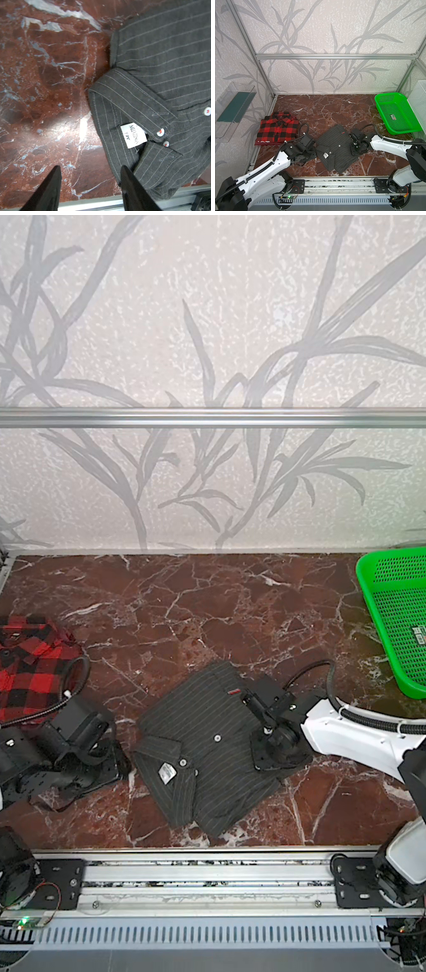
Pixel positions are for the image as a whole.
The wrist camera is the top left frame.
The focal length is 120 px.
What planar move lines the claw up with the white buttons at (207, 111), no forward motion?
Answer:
That's 0.162 m right and 0.008 m up.
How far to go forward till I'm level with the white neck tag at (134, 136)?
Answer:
0.066 m more.
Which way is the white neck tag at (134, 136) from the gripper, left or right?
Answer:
The answer is right.
